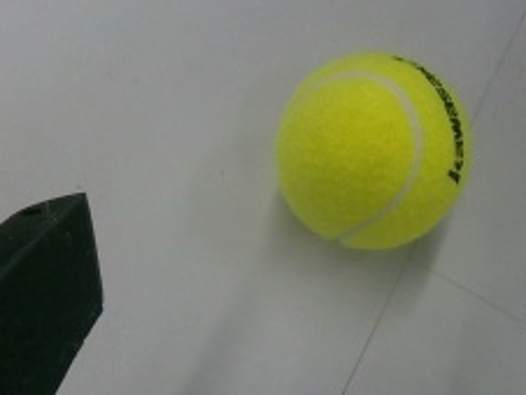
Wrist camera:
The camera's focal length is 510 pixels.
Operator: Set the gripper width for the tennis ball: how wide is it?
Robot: roughly 2.4 inches
